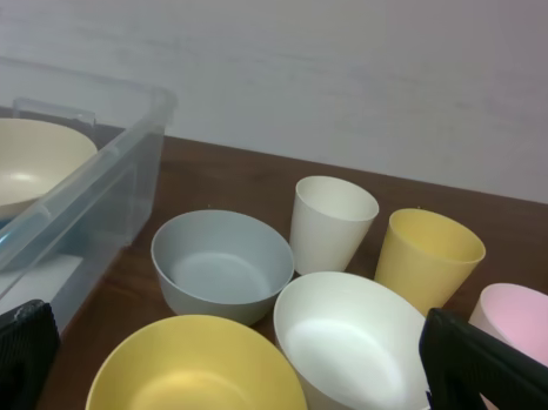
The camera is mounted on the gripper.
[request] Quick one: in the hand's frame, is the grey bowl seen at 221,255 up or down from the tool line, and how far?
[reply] 140 millimetres down
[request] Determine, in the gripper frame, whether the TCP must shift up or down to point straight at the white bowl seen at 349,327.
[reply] Down
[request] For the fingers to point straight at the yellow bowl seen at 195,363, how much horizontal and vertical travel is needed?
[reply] 26 millimetres to the left, then 142 millimetres down
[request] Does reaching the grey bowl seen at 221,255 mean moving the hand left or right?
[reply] Left
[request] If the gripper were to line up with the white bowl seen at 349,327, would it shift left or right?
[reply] Right
